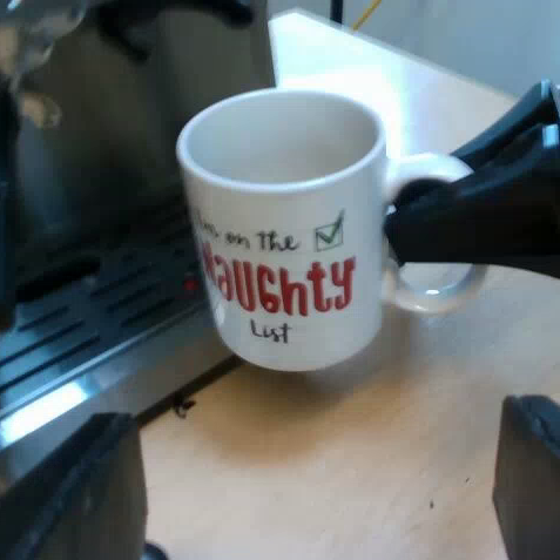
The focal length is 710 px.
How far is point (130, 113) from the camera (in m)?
0.43
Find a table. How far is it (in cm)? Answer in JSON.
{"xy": [440, 386], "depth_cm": 42.5}
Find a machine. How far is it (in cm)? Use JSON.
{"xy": [147, 115], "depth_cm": 43.9}
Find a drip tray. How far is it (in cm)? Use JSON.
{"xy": [66, 339], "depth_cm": 36.6}
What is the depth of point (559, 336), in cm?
46.0
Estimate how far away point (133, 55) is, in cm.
34.9
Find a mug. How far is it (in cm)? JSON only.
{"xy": [282, 235], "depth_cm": 26.2}
